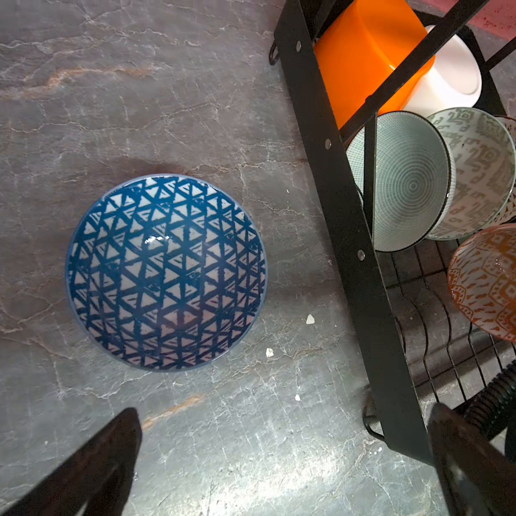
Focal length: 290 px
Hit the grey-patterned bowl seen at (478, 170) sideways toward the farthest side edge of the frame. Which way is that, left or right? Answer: left
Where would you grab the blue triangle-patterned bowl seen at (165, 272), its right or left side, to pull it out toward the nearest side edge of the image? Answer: left
